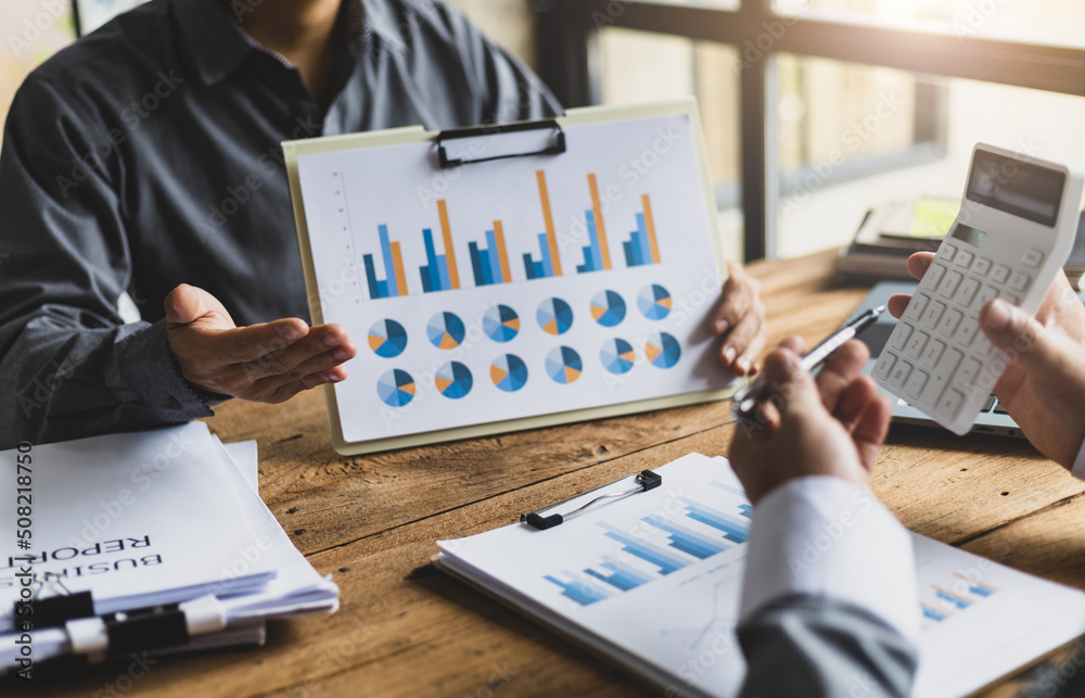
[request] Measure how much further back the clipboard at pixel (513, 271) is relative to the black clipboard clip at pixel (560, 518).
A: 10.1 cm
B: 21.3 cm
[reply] B
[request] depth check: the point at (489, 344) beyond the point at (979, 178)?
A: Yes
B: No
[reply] A
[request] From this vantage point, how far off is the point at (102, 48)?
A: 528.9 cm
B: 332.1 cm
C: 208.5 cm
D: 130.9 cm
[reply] D
